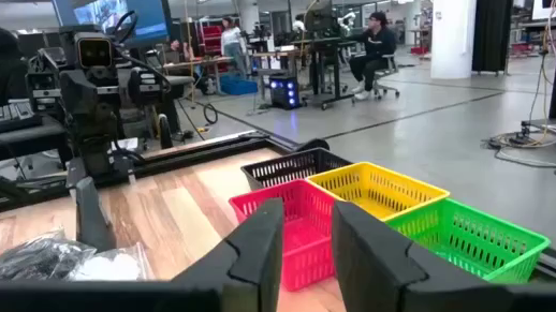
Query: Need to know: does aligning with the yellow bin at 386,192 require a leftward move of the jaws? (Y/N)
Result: N.
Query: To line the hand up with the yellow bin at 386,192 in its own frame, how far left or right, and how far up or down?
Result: Move the gripper 14.6 centimeters right and 17.2 centimeters down.
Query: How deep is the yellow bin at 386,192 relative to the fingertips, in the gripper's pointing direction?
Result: Looks like 34.5 centimeters.
